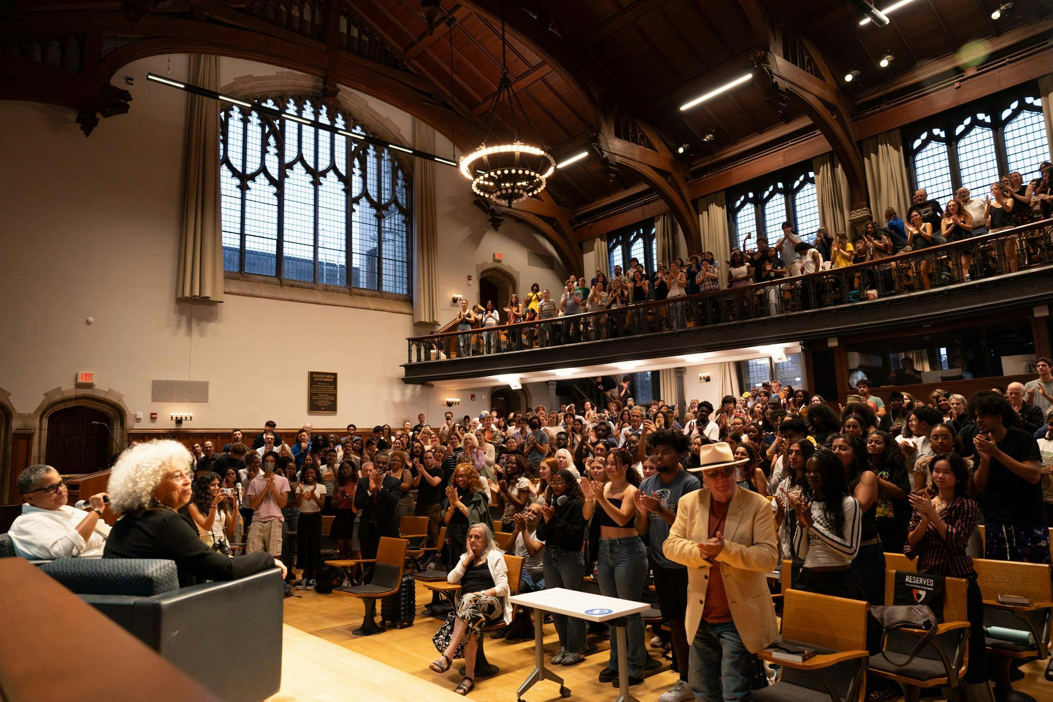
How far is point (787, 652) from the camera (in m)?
2.92
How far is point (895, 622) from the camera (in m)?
3.19
